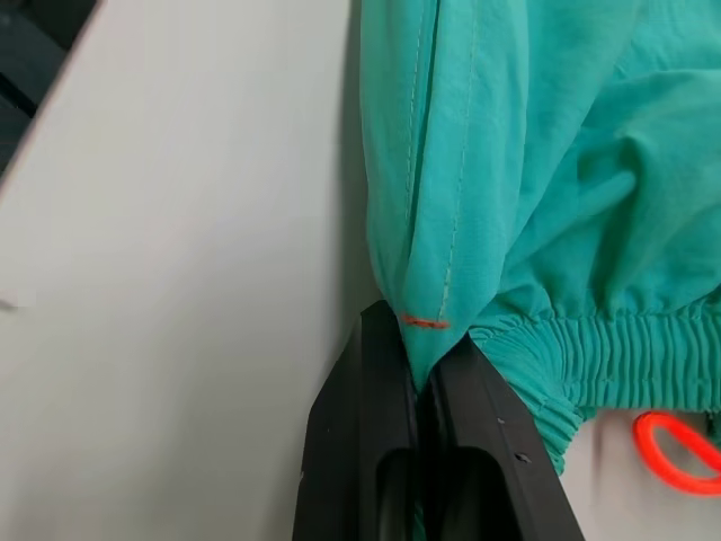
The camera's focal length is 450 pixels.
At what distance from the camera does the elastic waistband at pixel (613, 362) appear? 0.103 metres
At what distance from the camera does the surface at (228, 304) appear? 0.094 metres
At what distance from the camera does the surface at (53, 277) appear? 0.086 metres
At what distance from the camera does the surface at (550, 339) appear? 0.099 metres
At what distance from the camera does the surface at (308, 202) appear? 0.102 metres
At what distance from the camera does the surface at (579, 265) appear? 0.102 metres
